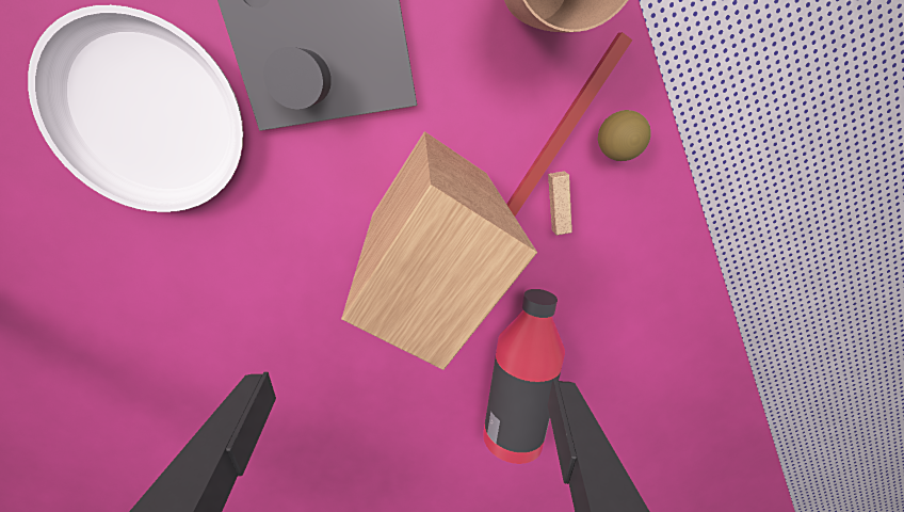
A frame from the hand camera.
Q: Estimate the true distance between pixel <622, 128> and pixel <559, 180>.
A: 6.2cm.
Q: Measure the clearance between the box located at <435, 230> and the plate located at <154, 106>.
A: 11.0cm.
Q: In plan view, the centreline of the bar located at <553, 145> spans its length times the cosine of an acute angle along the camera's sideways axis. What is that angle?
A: 59°.
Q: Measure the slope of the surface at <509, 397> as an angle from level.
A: 40°.
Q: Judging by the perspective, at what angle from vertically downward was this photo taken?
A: 24°.
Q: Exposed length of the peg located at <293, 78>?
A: 3.2cm.
